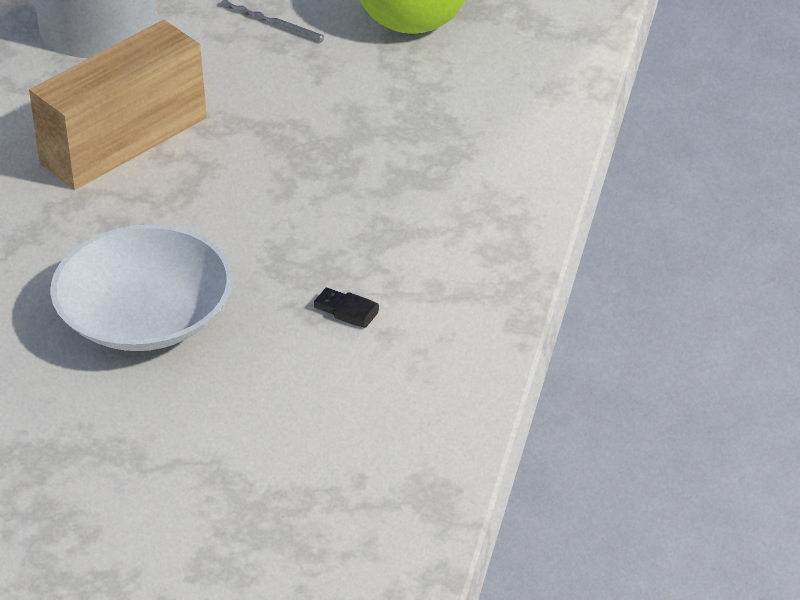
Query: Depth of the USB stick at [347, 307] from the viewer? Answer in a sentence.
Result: The estimated depth of the USB stick at [347, 307] from the camera is 1.36 m.
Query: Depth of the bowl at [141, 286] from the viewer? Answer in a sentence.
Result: The estimated depth of the bowl at [141, 286] from the camera is 1.38 m.
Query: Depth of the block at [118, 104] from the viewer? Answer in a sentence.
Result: The estimated depth of the block at [118, 104] from the camera is 1.44 m.
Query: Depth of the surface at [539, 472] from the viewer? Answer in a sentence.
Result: The estimated depth of the surface at [539, 472] from the camera is 2.21 m.
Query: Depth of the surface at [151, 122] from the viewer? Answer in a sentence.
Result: The estimated depth of the surface at [151, 122] from the camera is 1.46 m.
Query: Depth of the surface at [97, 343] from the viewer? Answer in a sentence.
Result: The estimated depth of the surface at [97, 343] from the camera is 1.34 m.
